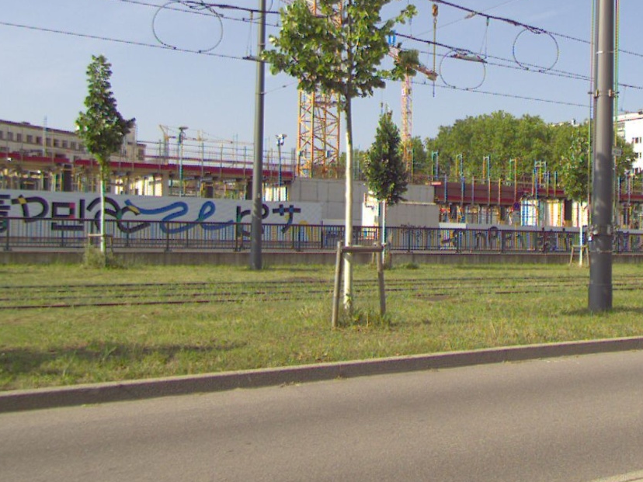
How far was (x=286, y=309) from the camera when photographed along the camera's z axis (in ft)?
39.7

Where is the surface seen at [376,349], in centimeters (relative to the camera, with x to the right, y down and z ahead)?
(59, 109, 805)

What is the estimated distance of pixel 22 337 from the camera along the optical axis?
8.78 metres

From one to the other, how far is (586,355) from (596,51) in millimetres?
5979

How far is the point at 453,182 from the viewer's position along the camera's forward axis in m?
54.3

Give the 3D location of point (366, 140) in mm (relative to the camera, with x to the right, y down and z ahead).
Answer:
(1698, -3512, 27747)

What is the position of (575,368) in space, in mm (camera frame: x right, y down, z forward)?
(2568, 1231, 7589)

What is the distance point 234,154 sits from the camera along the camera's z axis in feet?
152

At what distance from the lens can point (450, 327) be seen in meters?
9.79

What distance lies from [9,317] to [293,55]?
550 centimetres

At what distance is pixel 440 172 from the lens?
65.4 metres

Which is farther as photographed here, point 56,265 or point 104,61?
point 104,61

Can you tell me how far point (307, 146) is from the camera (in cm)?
5108

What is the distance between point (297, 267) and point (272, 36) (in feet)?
51.3

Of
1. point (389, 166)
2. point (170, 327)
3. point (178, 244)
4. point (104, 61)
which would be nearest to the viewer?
point (170, 327)

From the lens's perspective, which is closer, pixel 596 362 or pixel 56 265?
pixel 596 362

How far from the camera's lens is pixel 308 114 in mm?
51097

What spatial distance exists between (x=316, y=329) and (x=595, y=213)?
555 cm

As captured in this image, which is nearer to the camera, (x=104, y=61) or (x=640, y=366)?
(x=640, y=366)

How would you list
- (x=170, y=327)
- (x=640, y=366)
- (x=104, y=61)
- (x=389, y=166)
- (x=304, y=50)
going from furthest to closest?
1. (x=389, y=166)
2. (x=104, y=61)
3. (x=304, y=50)
4. (x=170, y=327)
5. (x=640, y=366)

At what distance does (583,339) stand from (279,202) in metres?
32.7

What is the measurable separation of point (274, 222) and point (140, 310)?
28183mm

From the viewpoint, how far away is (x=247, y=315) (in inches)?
460
